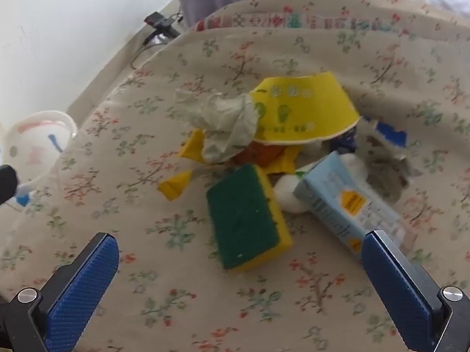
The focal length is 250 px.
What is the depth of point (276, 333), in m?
0.17
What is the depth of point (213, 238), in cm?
23.7
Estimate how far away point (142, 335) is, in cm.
17.2
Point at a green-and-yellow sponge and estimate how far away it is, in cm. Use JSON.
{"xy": [251, 231], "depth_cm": 19.5}
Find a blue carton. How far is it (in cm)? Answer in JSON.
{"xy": [343, 203], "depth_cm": 19.6}
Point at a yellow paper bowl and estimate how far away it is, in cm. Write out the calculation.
Position in the image: (298, 110)
Endpoints: (302, 76), (308, 142)
Size in pixels = √((308 - 302)² + (142 - 76)²) = 66 px
Actual size ≈ 7.0 cm
Distance = focal length · actual size / size in pixels = 250 · 7.0 / 66 = 26.5 cm
